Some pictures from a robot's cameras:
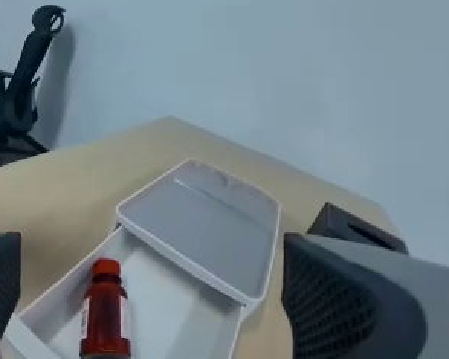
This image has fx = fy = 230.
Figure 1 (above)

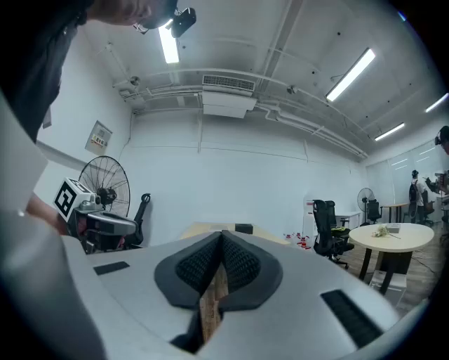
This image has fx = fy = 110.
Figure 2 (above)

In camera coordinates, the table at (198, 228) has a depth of 126.3 centimeters.
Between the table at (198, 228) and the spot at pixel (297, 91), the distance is 337.9 centimeters.
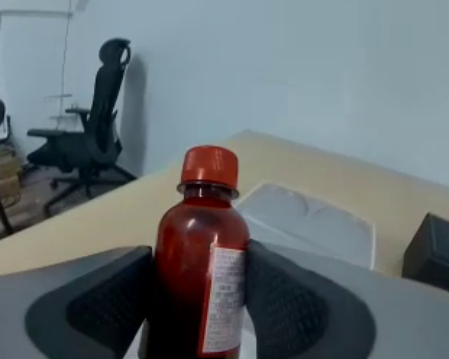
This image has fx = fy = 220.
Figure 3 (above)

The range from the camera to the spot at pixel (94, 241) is 32.6 centimeters.
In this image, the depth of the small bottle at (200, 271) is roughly 8.9 centimeters.
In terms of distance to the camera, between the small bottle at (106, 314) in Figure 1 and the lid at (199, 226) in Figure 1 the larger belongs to the lid.
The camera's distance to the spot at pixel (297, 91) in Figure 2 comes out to 173.8 centimeters.
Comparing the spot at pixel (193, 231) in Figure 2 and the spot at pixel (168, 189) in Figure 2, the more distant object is the spot at pixel (168, 189) in Figure 2.
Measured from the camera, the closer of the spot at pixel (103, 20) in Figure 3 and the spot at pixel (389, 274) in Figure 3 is the spot at pixel (389, 274) in Figure 3.
